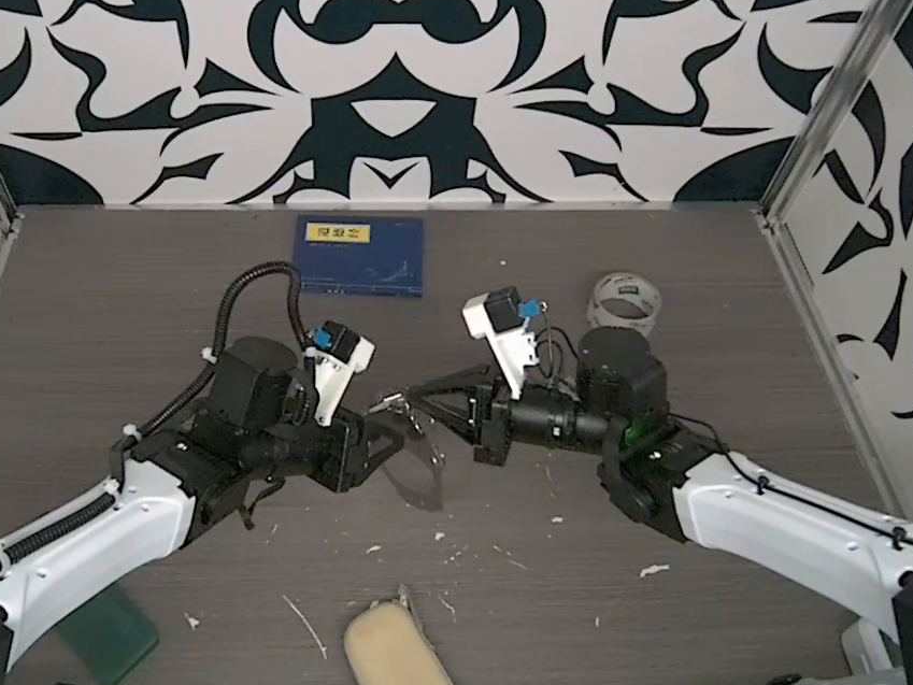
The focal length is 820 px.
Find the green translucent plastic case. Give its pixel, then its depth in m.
(114, 636), 0.831 m
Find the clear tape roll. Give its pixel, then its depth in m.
(614, 300), 1.122 m
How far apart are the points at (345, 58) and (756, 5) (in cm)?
52.4
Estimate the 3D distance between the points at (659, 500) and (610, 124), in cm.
68.7
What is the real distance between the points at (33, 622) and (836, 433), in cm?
93.8
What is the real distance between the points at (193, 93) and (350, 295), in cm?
35.2
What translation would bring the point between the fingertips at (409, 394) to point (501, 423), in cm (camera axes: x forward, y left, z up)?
-7.8, -7.4, -1.5
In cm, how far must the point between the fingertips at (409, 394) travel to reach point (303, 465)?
12.1
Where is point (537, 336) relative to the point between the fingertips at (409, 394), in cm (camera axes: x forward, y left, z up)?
-5.4, -11.0, 5.8
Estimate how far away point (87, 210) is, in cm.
123.0
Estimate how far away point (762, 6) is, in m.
1.02
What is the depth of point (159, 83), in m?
1.10
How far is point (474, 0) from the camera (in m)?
1.03
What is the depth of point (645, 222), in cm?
123.3
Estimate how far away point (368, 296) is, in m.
1.12
